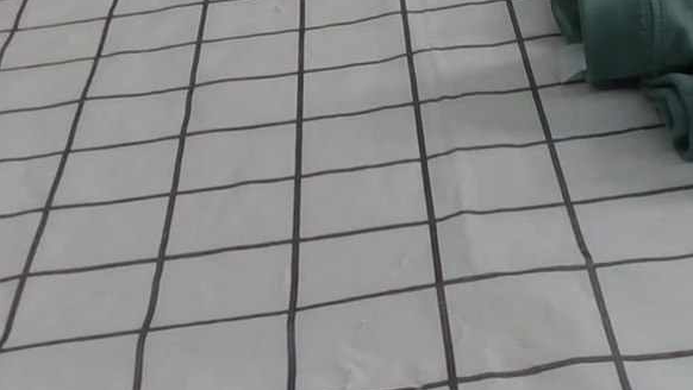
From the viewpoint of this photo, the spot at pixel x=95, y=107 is 19 inches away.
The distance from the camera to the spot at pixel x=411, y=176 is 15 inches.
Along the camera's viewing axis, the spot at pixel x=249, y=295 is 14 inches out.
